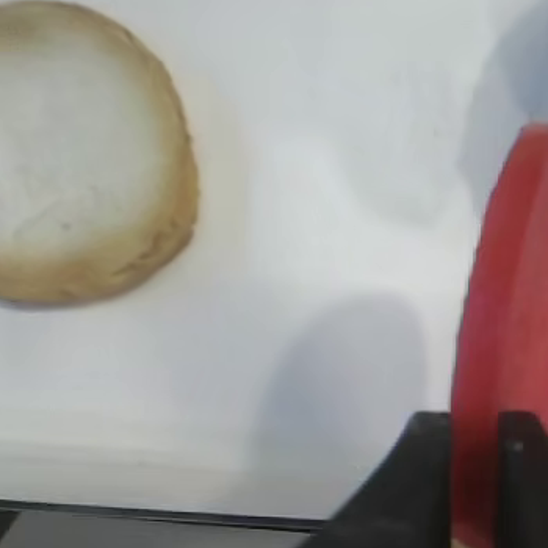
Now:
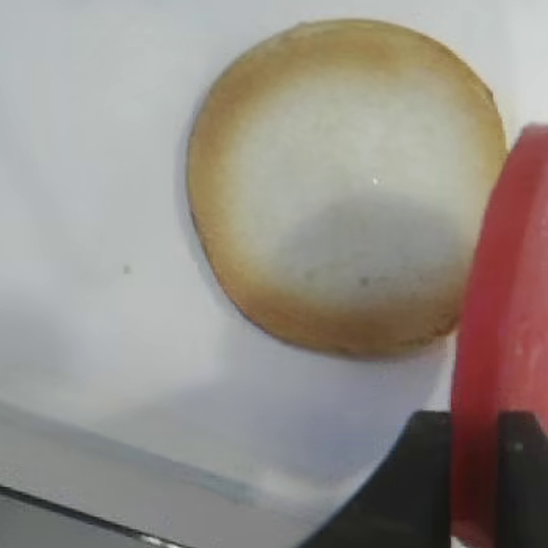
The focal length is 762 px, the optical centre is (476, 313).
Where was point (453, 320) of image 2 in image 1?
[157, 242]
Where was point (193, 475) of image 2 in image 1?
out of view
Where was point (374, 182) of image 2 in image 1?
[49, 136]
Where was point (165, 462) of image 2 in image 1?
out of view
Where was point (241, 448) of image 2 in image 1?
[17, 410]
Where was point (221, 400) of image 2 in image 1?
out of view
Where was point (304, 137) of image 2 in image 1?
out of view
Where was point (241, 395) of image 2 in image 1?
[3, 362]
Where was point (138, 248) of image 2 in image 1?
out of view
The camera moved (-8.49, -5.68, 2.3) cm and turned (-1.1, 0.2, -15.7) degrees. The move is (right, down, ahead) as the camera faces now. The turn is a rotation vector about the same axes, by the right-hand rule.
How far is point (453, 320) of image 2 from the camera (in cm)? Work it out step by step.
Same point in image 1: (157, 242)
Lens distortion: small
Corrected for the turn = (157, 242) rotated by (1.1, -0.2, 15.7) degrees = (186, 143)
Disparity in x = 186 - 453 = -267 px
Pixels from centre = 186 - 476 = -290 px
Depth = (focal length · move right - pixels from centre · move ahead) / disparity = (762 · (-8.49) - (-290) · 2.3) / (-267) = (-6469.38 - (-667)) / (-267) = -5802.38 / (-267) = 21.7 cm
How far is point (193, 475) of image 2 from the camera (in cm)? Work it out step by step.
Same point in image 1: out of view, so can't triangulate
Estimated depth ≈ 23.5 cm
